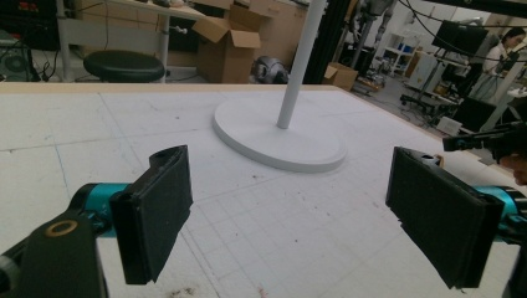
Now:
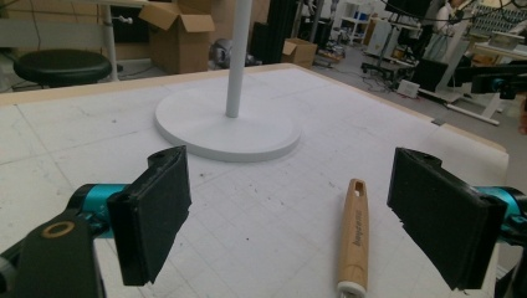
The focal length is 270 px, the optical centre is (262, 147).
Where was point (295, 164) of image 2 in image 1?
[340, 180]
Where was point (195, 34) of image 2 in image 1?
[242, 49]
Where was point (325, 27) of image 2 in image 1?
[367, 56]
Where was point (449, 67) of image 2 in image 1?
[497, 109]
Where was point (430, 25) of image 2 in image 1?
[480, 64]
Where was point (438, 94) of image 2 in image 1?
hidden
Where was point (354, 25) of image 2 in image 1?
[397, 56]
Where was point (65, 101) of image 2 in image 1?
[137, 95]
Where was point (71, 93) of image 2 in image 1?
[141, 89]
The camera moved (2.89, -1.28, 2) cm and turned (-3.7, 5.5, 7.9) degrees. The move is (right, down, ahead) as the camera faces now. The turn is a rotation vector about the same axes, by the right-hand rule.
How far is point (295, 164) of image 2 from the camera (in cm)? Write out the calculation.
In image 1: (340, 180)
Lens distortion: small
Without the rotation = (340, 180) rotated by (3.7, -5.5, -7.9) degrees = (315, 153)
Shift in x = 315 − 295 = 20 px
Pixels from centre = 315 − 262 = 53 px
Depth = (focal length × move right − pixels from centre × move ahead) ÷ shift = (270 × 2.89 − 53 × 2) ÷ 20 = (780.3 − 106) ÷ 20 = 674.3 ÷ 20 = 33.7 cm
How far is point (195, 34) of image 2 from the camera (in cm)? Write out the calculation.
In image 1: (242, 49)
Lens distortion: small
Without the rotation = (242, 49) rotated by (3.7, -5.5, -7.9) degrees = (200, 33)
Shift in x = 200 − 195 = 5 px, too small to triangulate
Estimated depth ≈ 208.6 cm
